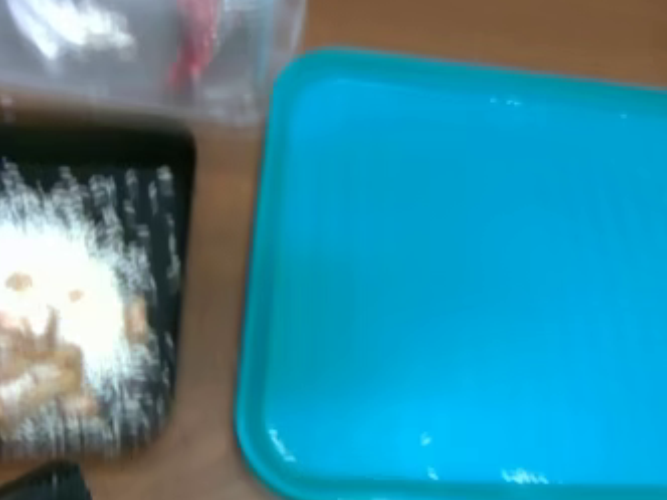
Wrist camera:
Estimate the camera's range to the point at (x=211, y=101).
Options: 44 cm | 21 cm | 30 cm
=> 44 cm
What depth does the camera see the point at (x=661, y=368) at?
Options: 368 cm | 38 cm | 173 cm | 81 cm
=> 38 cm
How much farther from the viewer is the point at (x=603, y=1) than the point at (x=145, y=406)?
Options: 36 cm | 20 cm
=> 20 cm
Need the farther of the point at (x=83, y=294) and the point at (x=571, y=123) from the camera.
Options: the point at (x=83, y=294) | the point at (x=571, y=123)
=> the point at (x=571, y=123)
the depth at the point at (x=286, y=43)?
Options: 14 cm | 48 cm | 26 cm
=> 48 cm
Judging from the image, how far is the point at (x=661, y=368) from the point at (x=83, y=294)?
Options: 34 cm | 16 cm | 75 cm | 163 cm
=> 34 cm
